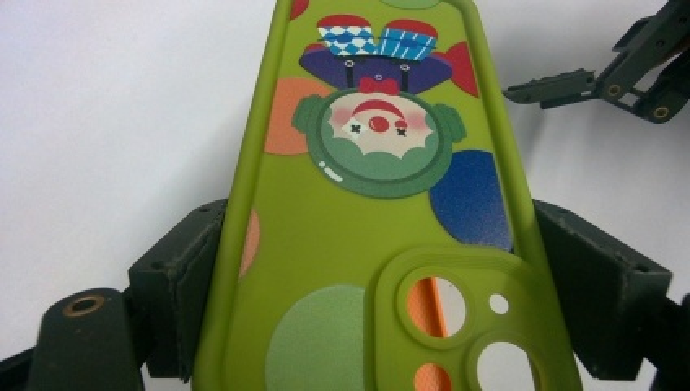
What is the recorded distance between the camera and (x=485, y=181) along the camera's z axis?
0.277 feet

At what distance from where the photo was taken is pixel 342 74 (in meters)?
0.099

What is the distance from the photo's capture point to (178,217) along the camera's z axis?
0.193 m

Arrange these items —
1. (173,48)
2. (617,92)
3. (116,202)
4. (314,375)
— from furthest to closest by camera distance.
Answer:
(173,48), (116,202), (617,92), (314,375)

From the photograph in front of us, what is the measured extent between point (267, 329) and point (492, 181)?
60mm

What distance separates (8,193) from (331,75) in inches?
8.03

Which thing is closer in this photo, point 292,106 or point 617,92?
point 292,106

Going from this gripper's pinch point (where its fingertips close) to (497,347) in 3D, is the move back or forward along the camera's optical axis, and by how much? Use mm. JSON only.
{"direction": "forward", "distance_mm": 63}

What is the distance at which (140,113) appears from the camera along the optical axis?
0.223 meters

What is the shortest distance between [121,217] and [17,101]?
112 mm

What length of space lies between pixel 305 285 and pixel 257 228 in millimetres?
16

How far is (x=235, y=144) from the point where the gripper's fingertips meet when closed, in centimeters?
13.6

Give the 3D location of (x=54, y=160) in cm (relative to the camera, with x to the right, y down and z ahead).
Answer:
(-16.8, -2.0, 20.2)

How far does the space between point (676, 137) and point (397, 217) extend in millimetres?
292

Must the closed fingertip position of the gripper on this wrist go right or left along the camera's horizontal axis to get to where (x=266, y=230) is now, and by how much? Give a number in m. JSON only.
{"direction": "left", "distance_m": 0.026}

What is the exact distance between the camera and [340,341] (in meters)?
0.064

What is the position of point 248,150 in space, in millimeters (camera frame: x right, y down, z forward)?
(-23, -11, 83)

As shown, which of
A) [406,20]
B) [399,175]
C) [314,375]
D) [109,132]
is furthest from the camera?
[109,132]

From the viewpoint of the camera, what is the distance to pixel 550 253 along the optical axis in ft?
0.244

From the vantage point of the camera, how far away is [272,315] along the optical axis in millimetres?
66

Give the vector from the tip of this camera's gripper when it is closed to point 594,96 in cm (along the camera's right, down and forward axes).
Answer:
(11.2, -5.5, 5.6)

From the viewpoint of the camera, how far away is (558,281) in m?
0.073

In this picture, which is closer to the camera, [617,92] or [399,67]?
[399,67]

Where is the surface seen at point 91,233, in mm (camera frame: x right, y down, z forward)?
(-134, 20, 185)

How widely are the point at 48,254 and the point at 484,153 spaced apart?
0.210 meters

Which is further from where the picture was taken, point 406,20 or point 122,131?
point 122,131

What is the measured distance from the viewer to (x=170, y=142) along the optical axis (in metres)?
0.215
